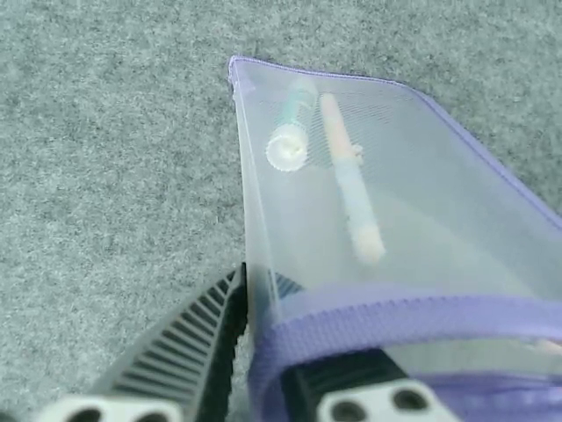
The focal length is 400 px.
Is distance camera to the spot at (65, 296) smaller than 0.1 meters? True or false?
false
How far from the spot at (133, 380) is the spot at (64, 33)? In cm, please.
~24.7 centimeters
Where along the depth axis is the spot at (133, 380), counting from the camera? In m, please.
~0.080 meters
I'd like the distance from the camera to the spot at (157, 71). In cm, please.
~25.5 centimeters
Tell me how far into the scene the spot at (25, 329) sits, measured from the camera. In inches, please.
~9.6 inches
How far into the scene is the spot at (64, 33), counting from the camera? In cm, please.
~25.0 centimeters
